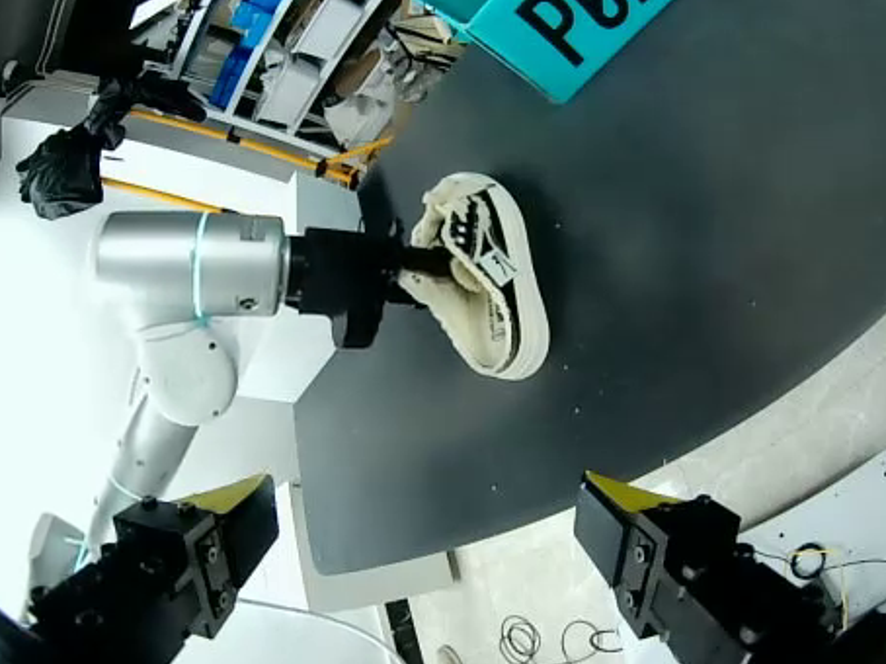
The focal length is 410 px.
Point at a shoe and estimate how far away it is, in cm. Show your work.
Location: (490, 311)
Opposite edges: (410, 295), (531, 266)
Size in pixels = √((531 - 410)² + (295 - 266)²) = 124 px
True size ≈ 12.4 cm
Depth = focal length · true size / size in pixels = 410 · 12.4 / 124 = 41.0 cm
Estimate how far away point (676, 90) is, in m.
0.289
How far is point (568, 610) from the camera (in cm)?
100.4
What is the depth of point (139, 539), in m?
0.062
